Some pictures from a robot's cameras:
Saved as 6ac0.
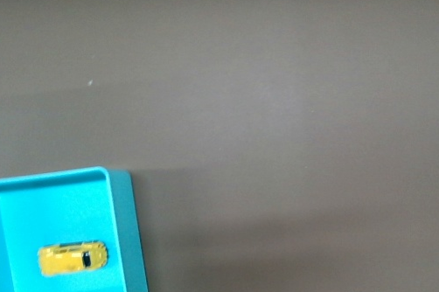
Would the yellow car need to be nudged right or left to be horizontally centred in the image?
Right

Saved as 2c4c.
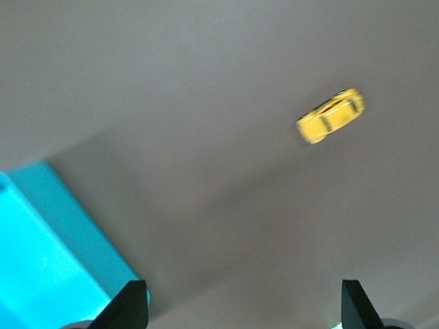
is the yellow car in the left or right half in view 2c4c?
Right

